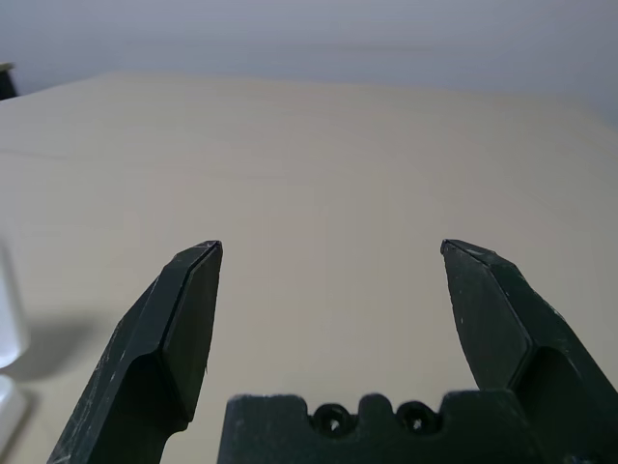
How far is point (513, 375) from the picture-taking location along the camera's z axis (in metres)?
0.080

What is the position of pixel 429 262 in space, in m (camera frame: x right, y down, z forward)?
(0.099, 0.024, 0.300)

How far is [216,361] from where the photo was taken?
0.729 feet

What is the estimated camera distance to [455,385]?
0.672 ft

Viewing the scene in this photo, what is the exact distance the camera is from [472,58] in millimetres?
718

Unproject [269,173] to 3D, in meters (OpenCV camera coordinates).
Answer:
(-0.040, -0.070, 0.460)

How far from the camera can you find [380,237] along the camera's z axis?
1.091 ft

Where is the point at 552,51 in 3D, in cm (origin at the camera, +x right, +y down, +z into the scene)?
(45.4, -32.8, 68.5)

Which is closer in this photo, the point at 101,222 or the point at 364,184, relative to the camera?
the point at 101,222

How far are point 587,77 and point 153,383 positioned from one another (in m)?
0.887

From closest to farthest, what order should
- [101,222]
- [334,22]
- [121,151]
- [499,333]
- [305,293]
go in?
[499,333], [305,293], [101,222], [121,151], [334,22]

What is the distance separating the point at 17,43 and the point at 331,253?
1.039 meters

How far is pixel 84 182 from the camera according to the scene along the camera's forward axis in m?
0.450

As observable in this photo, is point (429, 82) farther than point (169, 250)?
Yes

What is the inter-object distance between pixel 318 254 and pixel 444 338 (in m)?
0.119

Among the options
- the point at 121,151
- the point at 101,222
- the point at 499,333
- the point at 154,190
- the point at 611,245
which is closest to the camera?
the point at 499,333

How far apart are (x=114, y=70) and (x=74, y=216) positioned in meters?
0.681

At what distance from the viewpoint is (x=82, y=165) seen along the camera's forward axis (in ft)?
1.615

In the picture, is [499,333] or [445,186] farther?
[445,186]

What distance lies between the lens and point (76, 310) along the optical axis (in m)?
0.260

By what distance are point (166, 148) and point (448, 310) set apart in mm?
443

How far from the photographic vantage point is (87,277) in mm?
291

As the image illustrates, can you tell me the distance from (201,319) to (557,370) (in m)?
0.079
